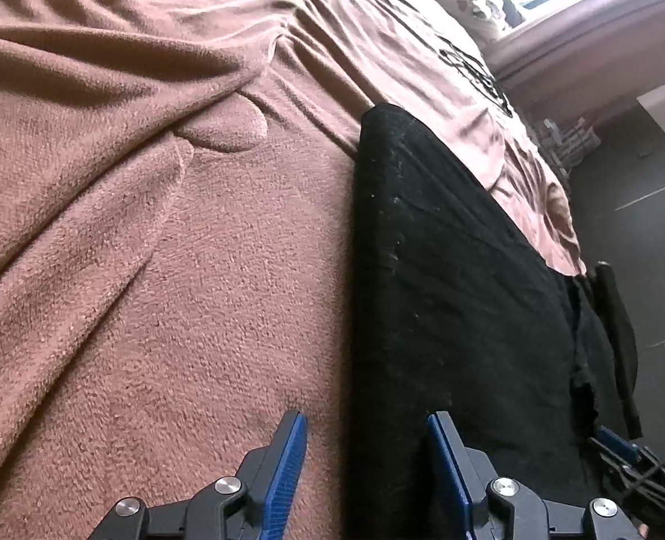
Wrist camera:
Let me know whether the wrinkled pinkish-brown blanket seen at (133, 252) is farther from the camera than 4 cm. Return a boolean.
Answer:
True
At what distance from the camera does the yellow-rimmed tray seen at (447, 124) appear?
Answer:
I can't tell, because I don't see any yellow-rimmed tray.
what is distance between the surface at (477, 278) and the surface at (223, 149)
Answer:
Straight-line distance, the surface at (477, 278) to the surface at (223, 149): 14.8 cm.
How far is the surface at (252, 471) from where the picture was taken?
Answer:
The depth of the surface at (252, 471) is 7.8 cm.
